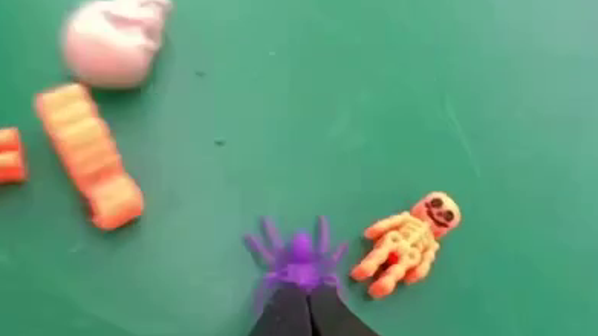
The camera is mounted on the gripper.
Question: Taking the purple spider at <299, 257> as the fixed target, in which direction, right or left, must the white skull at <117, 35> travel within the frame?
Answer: right

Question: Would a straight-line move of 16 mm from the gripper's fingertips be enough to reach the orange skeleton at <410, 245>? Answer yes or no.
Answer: no

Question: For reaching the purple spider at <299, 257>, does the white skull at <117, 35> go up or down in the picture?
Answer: down

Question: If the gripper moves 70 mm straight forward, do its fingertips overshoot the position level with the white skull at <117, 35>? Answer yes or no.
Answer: yes

